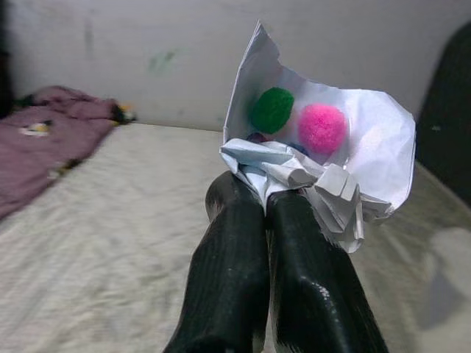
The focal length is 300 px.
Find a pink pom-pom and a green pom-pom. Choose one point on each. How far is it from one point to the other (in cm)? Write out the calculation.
Pink pom-pom: pixel (320, 126), depth ≈ 13.4 cm
Green pom-pom: pixel (273, 109), depth ≈ 12.8 cm
Offset in the image plane ≈ 2.3 cm
Depth offset = 13.4 − 12.8 = 0.6 cm
Distance = √(offset in the image plane² + depth offset²) = √(2.3² + 0.6²) = 2.4 cm
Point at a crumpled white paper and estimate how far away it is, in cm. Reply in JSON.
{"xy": [323, 158], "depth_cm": 13.3}
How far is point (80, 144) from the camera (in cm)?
104.0
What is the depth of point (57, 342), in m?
0.47
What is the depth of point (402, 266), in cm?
68.4
